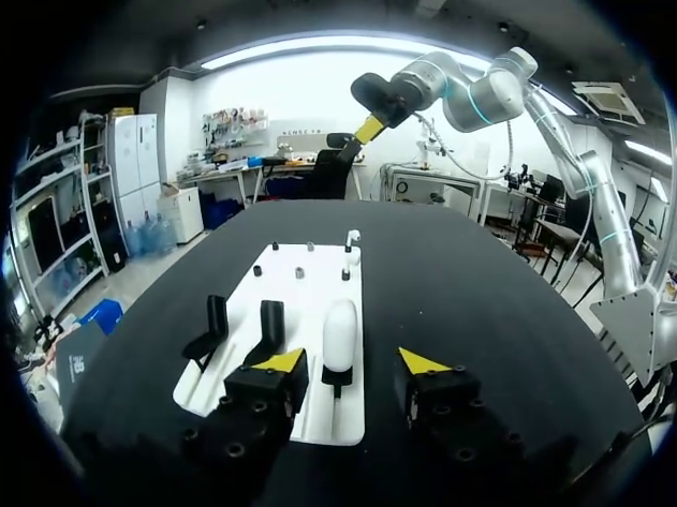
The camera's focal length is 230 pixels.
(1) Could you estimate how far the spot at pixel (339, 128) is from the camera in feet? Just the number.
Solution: 9.0
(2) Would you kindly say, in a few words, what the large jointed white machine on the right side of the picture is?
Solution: A robot arm
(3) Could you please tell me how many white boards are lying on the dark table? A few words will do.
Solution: Just one
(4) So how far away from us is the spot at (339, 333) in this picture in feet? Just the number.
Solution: 0.5
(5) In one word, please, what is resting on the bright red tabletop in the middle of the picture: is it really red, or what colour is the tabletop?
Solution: Black
